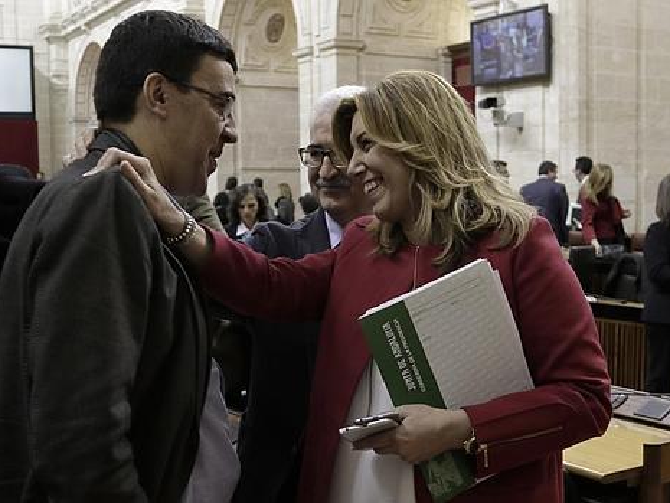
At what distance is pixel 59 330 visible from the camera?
4.10 ft

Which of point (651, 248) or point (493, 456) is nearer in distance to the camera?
point (493, 456)

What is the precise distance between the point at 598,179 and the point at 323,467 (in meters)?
7.12

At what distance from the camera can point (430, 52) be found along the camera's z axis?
1358 cm

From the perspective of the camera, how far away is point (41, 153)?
24.1 metres

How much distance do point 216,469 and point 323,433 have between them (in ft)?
0.80

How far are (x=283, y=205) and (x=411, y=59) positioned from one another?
317cm

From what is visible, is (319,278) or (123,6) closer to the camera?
(319,278)

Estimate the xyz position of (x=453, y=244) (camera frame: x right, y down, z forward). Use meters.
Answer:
(0.22, -0.01, 1.69)

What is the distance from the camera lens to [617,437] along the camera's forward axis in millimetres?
2930

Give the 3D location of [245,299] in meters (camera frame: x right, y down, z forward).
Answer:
(-0.18, 0.09, 1.84)

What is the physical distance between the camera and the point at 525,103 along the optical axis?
33.6 ft

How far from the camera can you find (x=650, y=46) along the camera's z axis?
34.2 ft

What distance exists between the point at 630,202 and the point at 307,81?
5.05 metres

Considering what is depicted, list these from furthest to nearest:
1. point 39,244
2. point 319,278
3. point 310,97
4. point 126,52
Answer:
point 310,97
point 319,278
point 126,52
point 39,244

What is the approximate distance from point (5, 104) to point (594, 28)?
17118mm

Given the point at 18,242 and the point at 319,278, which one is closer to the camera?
the point at 18,242

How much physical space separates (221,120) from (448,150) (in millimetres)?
424

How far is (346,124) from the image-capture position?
203cm

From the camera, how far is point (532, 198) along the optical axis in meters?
8.98

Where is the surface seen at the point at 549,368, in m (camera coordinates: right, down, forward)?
(0.38, 0.21, 1.63)

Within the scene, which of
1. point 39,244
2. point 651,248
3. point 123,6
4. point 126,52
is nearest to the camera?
point 39,244

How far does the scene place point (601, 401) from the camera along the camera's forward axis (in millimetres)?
1645
